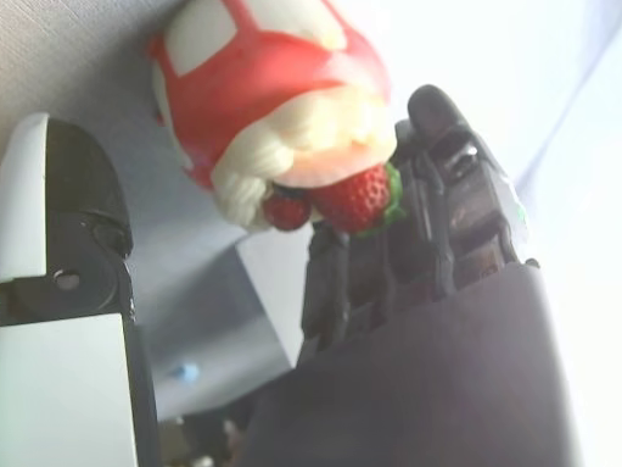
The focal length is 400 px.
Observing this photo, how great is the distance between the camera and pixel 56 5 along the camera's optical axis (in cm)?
9.8

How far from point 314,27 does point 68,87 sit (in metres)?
0.069

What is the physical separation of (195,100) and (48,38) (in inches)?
1.50

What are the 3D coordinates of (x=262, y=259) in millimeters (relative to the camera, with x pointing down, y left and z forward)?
(15, 27, 229)

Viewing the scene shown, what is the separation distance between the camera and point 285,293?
0.218 meters

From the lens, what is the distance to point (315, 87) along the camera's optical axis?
0.096 metres

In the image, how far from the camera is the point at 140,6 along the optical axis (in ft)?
0.350

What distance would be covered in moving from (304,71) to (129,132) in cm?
7.1

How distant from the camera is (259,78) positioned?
9.6 centimetres

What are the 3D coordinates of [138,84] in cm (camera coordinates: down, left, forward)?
(-4.3, 5.0, 12.5)

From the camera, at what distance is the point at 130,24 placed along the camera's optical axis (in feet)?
0.359

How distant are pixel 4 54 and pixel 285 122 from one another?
0.069 meters

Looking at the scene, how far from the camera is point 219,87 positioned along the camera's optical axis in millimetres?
98

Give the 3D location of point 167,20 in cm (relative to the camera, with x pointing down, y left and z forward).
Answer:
(-5.6, 3.8, 11.3)

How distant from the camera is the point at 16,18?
3.79 inches

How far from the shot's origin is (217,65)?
0.327 feet
